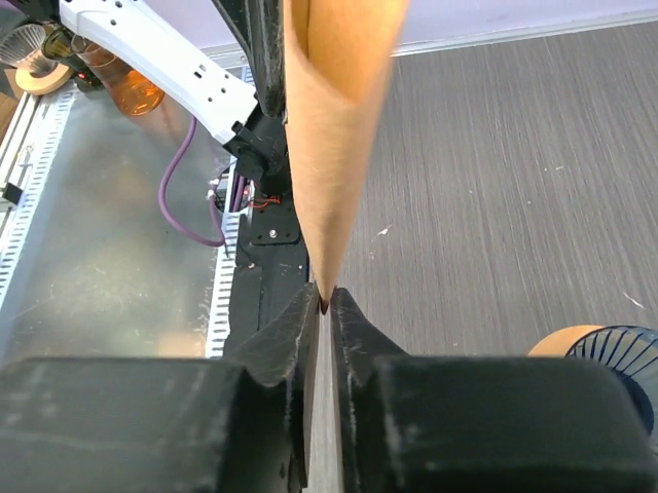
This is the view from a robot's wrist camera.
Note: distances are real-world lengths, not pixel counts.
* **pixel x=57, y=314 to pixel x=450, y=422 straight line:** 674 mm
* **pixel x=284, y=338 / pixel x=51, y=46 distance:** 861 mm
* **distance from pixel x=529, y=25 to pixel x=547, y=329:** 522 mm
